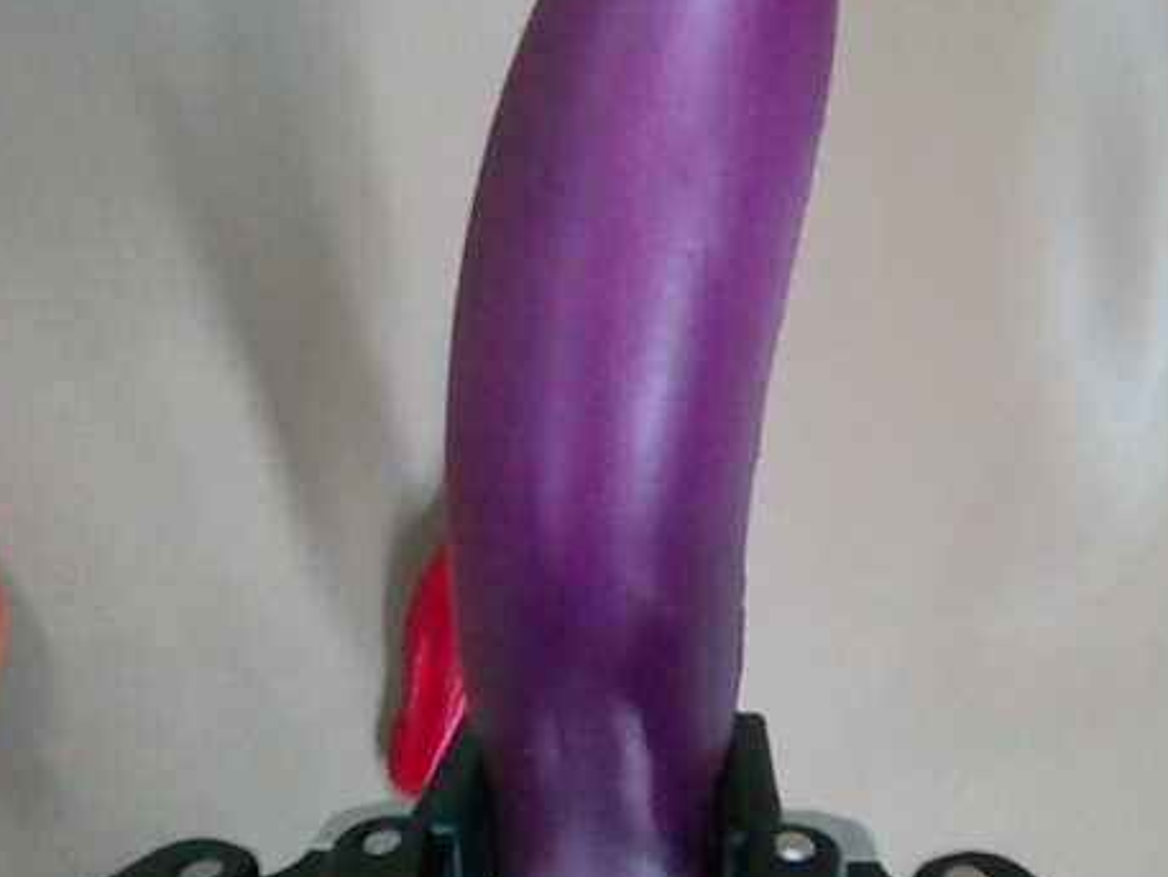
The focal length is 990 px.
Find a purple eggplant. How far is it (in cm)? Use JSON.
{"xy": [647, 167], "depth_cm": 11.1}
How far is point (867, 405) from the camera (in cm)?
37.3
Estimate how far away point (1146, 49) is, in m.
0.381
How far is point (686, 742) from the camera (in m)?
0.139
